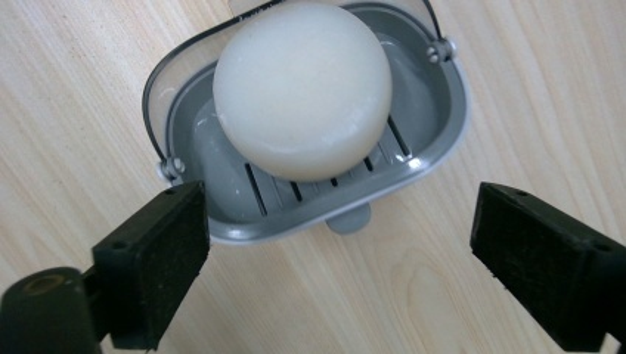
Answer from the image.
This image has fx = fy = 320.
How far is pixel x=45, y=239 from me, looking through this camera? 7.4in
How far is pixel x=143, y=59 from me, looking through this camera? 6.7in
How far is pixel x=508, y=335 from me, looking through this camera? 8.3in
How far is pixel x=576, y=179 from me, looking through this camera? 7.6in
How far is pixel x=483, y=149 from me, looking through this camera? 7.3in
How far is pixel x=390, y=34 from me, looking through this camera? 6.7in
